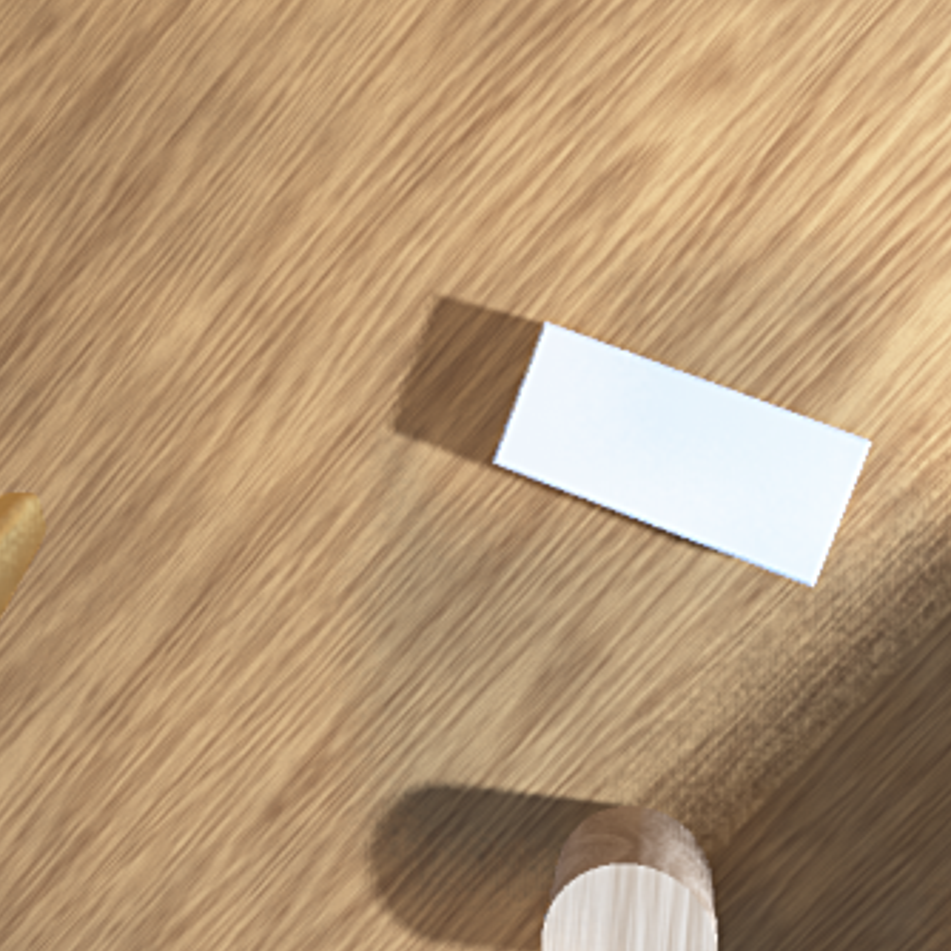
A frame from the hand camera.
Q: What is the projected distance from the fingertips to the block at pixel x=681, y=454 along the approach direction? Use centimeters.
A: 9.9 cm.
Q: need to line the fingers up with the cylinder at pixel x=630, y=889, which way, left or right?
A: Right.
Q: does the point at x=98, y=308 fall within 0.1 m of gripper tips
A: No.
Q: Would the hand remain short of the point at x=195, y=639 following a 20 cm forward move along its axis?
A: No.
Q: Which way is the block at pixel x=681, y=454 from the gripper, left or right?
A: Right.
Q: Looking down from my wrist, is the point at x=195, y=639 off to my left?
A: Yes.
